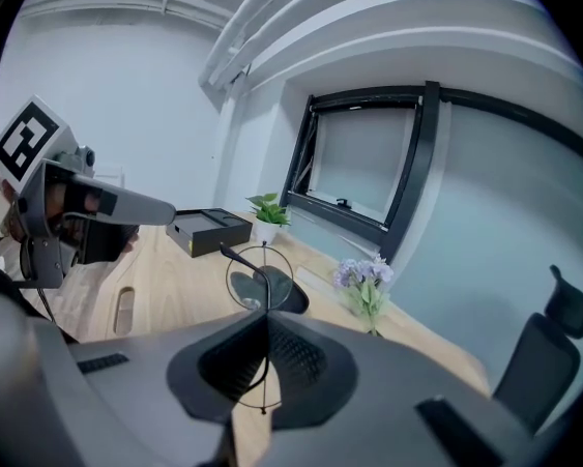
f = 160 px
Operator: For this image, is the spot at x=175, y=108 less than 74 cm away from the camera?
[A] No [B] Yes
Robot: [A]
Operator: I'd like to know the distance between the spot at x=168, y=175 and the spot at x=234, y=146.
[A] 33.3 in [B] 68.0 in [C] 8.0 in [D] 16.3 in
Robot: [A]
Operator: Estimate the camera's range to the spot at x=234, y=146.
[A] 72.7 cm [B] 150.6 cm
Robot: [B]
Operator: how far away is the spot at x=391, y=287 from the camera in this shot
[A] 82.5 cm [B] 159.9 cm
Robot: [A]
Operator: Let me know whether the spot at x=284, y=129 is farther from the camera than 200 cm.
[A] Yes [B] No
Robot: [B]
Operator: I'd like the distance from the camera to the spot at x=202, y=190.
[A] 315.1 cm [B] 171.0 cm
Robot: [B]
